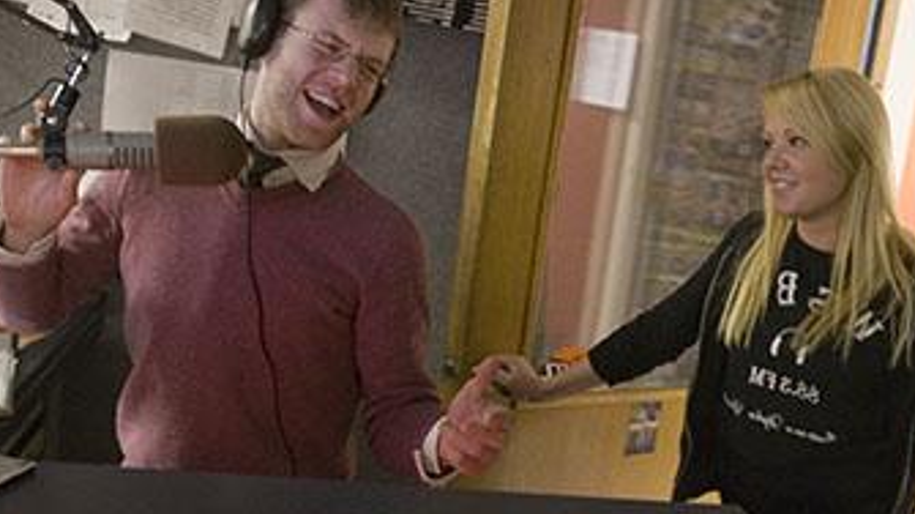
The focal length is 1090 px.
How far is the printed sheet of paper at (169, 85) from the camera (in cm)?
205.7
